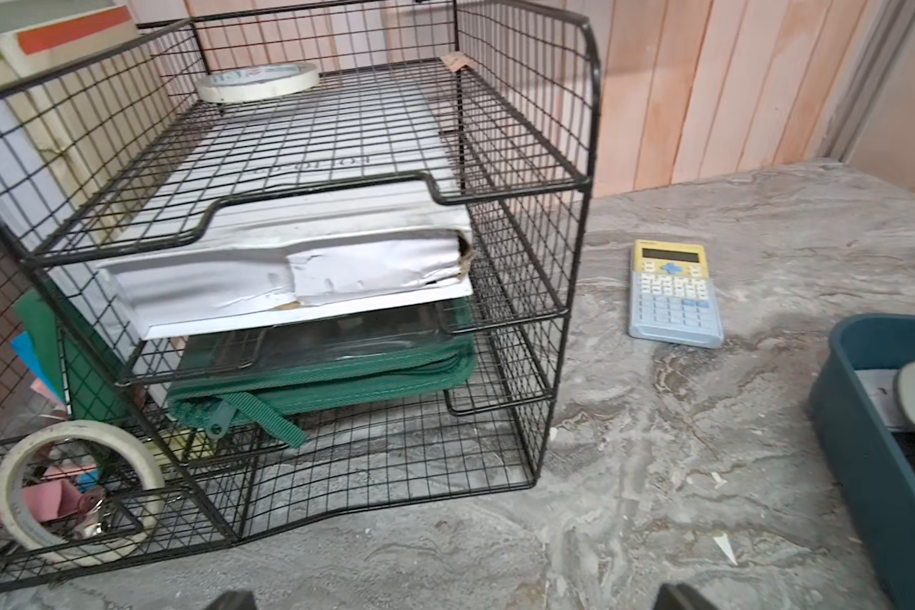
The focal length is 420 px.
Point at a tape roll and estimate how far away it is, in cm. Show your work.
Location: (246, 84)
Endpoints: (197, 91), (318, 75)
Apparent size = √((318 - 197)² + (91 - 75)²) = 122 px
Real size ≈ 8.5 cm
Distance = focal length · real size / apparent size = 420 · 8.5 / 122 = 29.3 cm
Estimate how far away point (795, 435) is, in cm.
32.2
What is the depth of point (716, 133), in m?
0.641
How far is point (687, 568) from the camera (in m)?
0.261
